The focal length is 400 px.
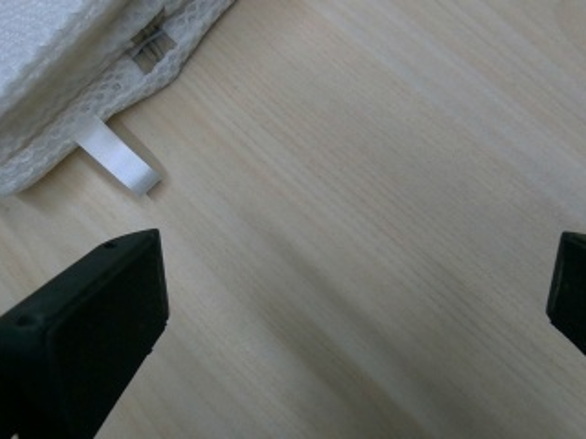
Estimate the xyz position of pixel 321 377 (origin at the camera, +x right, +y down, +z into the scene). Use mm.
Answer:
(9, 51, 128)

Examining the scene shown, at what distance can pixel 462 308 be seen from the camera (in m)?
0.124

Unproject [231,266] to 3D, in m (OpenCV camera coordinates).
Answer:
(-0.021, 0.016, 0.138)

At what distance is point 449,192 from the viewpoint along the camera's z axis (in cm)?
12.9

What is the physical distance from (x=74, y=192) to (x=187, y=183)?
0.142ft

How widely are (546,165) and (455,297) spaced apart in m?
0.053

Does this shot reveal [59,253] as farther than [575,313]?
Yes

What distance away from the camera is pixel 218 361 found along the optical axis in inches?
5.27

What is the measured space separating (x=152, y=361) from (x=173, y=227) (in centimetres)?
4.6

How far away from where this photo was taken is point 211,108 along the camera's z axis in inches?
5.79

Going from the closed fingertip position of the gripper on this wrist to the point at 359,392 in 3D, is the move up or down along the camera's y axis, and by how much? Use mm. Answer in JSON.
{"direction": "down", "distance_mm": 49}

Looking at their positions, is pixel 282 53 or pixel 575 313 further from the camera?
pixel 282 53

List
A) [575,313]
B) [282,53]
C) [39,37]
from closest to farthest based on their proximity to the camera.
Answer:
[575,313] < [39,37] < [282,53]

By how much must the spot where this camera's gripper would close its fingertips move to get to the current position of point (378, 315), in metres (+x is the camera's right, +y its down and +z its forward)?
(0.011, 0.025, 0.016)

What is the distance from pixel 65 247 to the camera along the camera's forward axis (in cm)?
14.9

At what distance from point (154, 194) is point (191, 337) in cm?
5.2

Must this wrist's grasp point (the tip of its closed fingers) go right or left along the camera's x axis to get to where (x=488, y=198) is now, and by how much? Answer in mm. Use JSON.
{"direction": "right", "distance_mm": 47}

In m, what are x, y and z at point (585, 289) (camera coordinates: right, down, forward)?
(0.056, 0.014, 0.072)

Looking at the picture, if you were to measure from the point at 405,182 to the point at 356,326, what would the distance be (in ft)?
0.166

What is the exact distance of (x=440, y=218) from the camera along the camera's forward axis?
129mm

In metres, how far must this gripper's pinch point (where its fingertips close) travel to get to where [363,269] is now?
0.022

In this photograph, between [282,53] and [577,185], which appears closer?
[577,185]

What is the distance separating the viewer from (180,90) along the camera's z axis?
0.150m

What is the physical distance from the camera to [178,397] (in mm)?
134

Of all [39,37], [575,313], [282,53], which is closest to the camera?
[575,313]

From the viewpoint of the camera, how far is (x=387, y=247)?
0.130 metres

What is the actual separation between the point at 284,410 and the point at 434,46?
0.439ft
